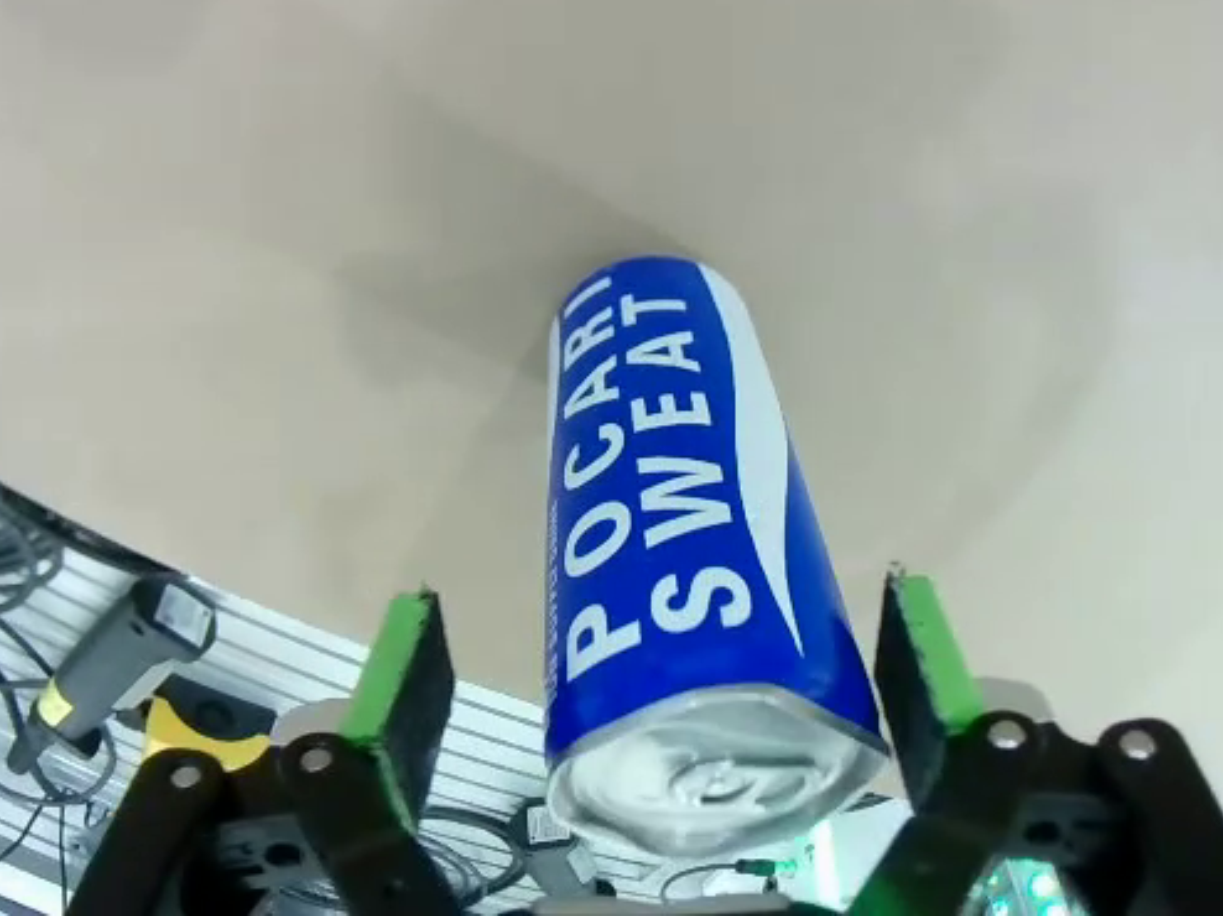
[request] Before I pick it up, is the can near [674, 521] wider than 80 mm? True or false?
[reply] false
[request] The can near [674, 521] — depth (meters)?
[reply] 0.125 m
